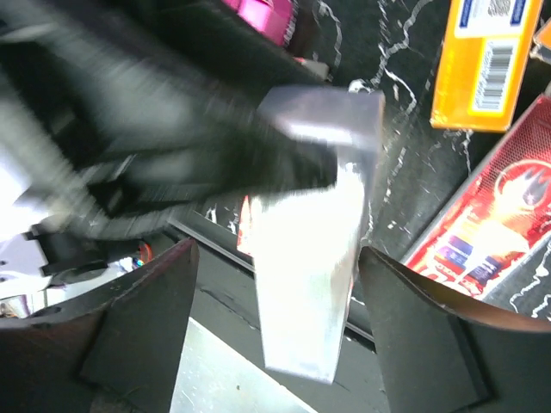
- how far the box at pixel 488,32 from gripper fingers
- 0.191 meters from the fingertips.
